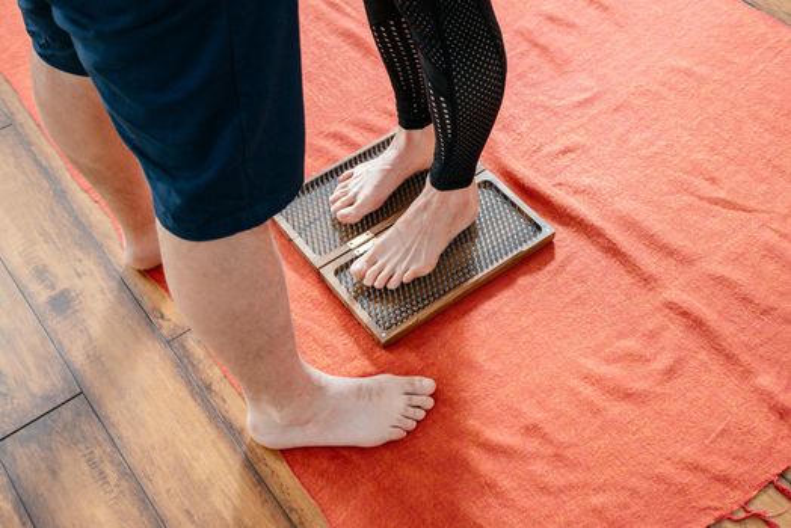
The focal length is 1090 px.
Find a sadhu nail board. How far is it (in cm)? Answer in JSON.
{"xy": [453, 267], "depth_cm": 155.0}
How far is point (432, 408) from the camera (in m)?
1.45
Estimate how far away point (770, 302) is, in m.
1.51
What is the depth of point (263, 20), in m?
0.99
